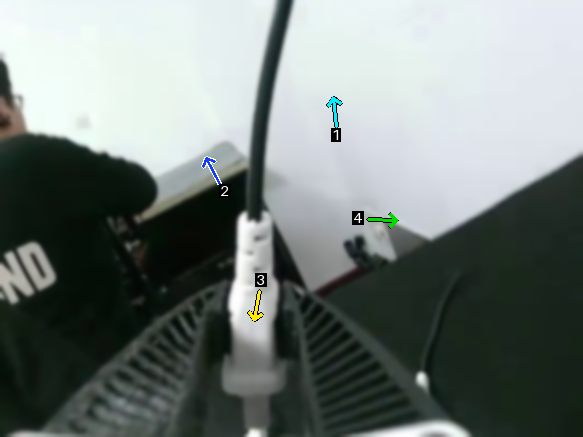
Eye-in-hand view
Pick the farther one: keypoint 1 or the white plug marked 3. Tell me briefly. Keypoint 1, I'd say.
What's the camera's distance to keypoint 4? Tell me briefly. Somewhere near 125 cm.
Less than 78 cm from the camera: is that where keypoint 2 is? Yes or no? no
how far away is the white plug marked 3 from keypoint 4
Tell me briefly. Around 116 cm.
